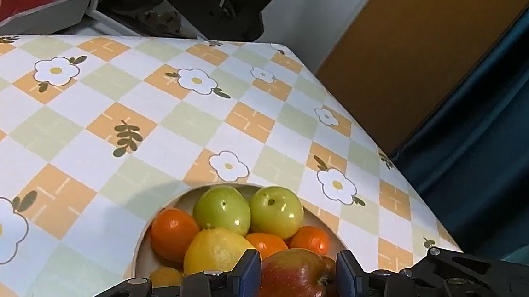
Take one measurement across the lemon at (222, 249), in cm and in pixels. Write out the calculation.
Real size ≈ 4.4 cm
Edge pixels: (185, 253), (252, 246)
Size in the image = √((252 - 185)² + (253 - 246)²) = 67 px
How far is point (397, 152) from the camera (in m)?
0.969
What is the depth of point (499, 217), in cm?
61.2
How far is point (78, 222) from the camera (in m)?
0.224
